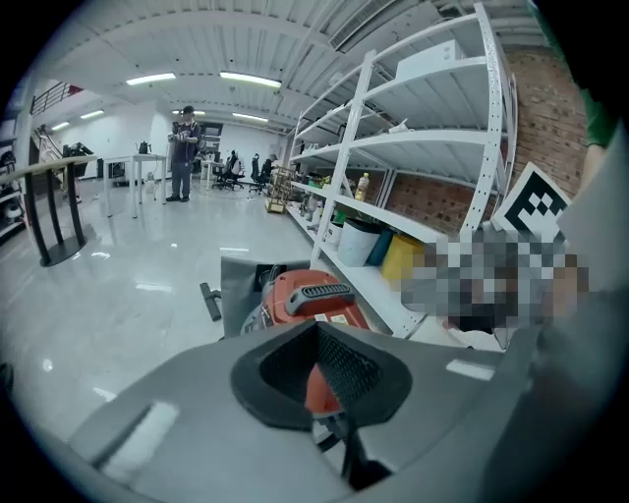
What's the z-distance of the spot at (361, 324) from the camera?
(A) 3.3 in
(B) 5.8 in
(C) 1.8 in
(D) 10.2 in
(D) 10.2 in
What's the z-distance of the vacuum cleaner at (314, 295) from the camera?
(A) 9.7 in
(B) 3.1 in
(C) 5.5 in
(A) 9.7 in
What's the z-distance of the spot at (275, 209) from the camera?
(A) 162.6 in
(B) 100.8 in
(B) 100.8 in
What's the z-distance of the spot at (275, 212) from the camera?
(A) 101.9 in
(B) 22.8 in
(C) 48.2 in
(A) 101.9 in
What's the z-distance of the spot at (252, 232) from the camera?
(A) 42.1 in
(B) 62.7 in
(B) 62.7 in
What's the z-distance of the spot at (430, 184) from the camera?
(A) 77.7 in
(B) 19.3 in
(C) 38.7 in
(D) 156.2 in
(C) 38.7 in
